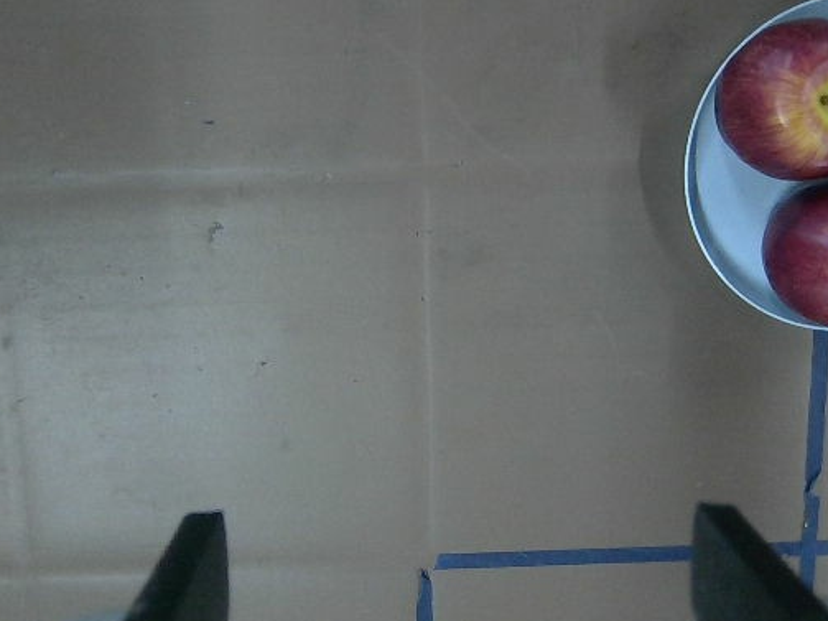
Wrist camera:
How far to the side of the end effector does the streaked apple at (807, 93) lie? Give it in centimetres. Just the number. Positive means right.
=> 17.5
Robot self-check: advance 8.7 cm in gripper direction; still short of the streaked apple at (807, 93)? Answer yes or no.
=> yes
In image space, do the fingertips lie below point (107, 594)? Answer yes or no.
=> no
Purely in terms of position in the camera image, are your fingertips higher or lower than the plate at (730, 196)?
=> lower
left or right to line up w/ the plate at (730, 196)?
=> right
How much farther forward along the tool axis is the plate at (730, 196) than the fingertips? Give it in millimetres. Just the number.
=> 268
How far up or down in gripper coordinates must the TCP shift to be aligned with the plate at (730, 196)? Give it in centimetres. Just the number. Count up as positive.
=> 6.1
